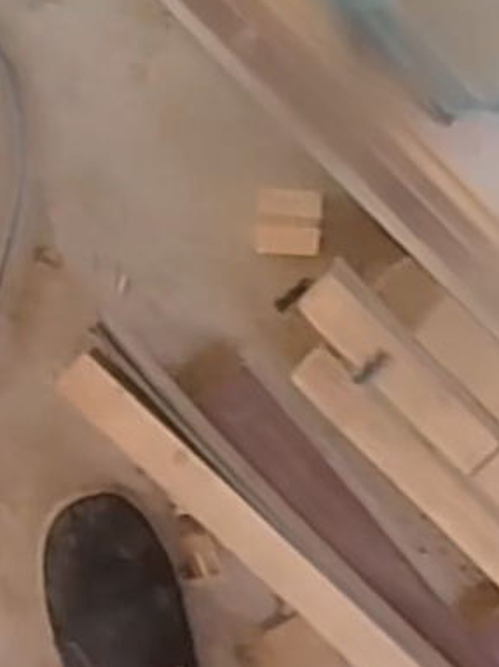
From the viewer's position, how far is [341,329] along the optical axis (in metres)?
0.762

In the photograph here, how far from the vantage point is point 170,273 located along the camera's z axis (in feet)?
2.758

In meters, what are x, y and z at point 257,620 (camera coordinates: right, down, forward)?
(0.007, 0.232, 0.873)

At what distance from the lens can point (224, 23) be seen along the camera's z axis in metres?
0.505

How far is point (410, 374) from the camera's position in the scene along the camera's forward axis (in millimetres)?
769

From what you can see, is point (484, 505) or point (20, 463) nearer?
point (484, 505)

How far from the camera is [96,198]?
33.04 inches

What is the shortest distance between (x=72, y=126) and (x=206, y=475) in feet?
0.960

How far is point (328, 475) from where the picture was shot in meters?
0.857

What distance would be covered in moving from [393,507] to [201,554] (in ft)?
0.521

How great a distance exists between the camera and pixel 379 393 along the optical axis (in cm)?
78.1

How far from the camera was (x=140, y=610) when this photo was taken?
2.683 feet

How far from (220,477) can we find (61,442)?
13.6 centimetres

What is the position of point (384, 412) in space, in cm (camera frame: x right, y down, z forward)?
(10.0, 5.8, 78.4)

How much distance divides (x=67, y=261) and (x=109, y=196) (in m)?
0.061

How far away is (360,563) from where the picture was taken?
0.856 meters

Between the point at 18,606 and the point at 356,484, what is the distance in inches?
11.61

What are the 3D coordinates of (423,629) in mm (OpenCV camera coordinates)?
(140, 237, 861)

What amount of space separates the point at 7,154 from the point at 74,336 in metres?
0.153
